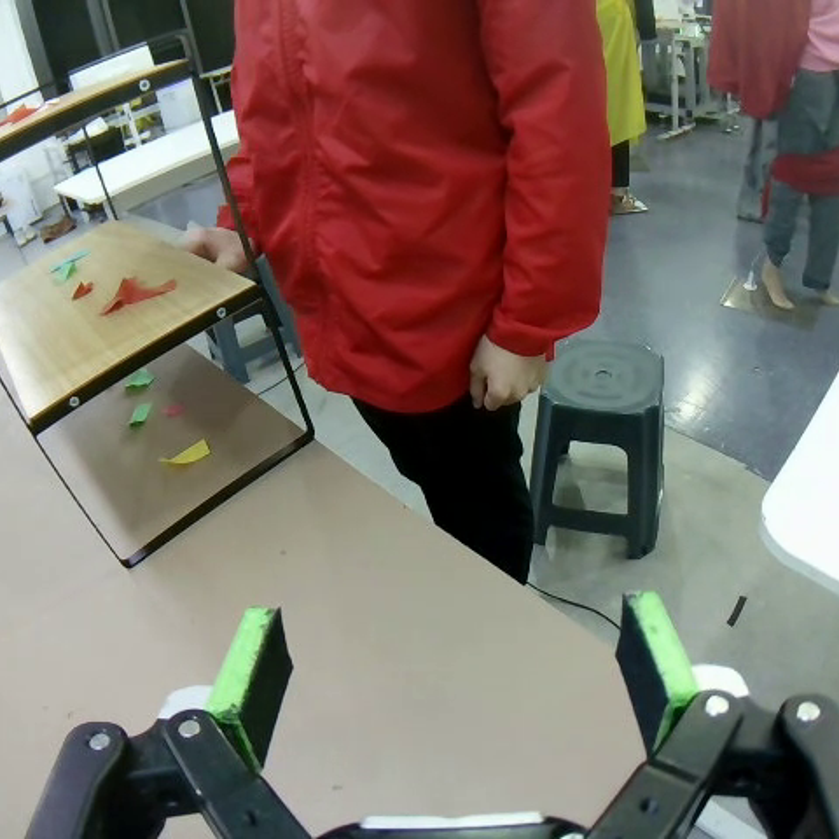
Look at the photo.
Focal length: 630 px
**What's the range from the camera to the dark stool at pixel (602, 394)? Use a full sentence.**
From the viewpoint of this photo, the dark stool at pixel (602, 394) is 127.3 cm away.

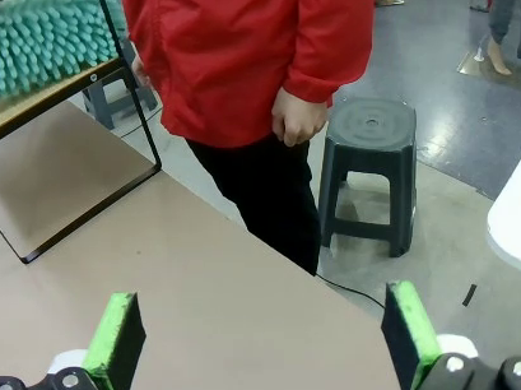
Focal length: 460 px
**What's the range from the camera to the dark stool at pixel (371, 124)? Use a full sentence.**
From the viewpoint of this photo, the dark stool at pixel (371, 124) is 131.9 cm away.

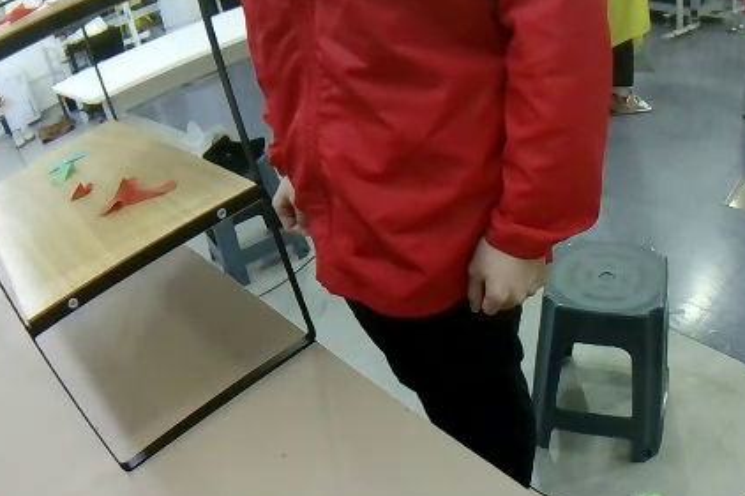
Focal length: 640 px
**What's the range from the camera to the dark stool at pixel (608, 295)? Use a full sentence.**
From the viewpoint of this photo, the dark stool at pixel (608, 295) is 127.3 cm away.

